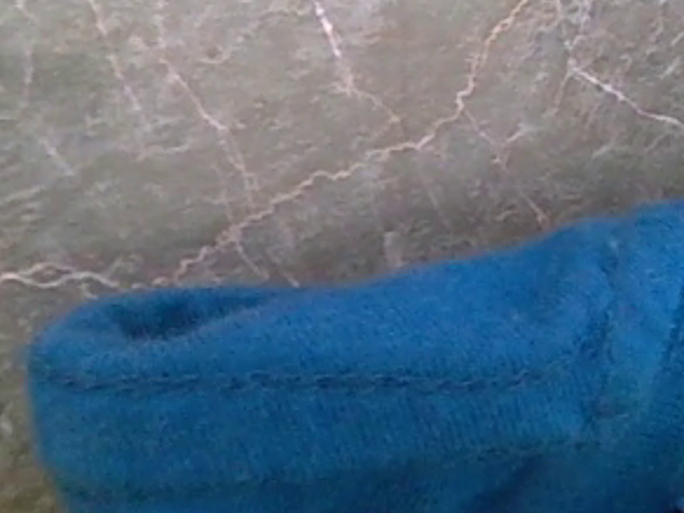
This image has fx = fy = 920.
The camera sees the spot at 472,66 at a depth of 10.6 cm.
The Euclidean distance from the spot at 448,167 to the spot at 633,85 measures 2.9 cm.
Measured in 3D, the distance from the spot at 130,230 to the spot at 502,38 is 4.8 cm.
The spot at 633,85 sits 11.5 cm from the camera.
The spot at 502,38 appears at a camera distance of 10.7 cm.
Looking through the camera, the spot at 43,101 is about 8.9 cm away.
